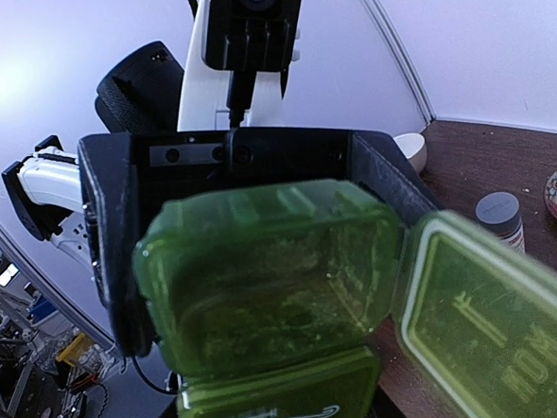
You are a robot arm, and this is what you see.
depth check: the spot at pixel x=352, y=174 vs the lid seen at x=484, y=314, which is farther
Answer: The spot at pixel x=352, y=174.
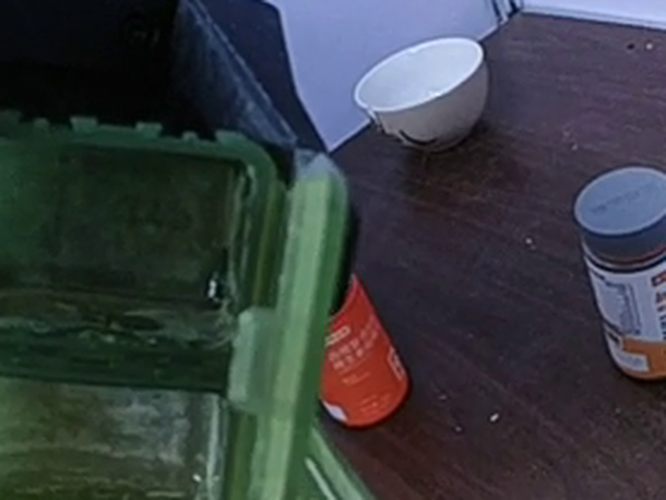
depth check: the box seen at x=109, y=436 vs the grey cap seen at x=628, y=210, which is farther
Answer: The grey cap.
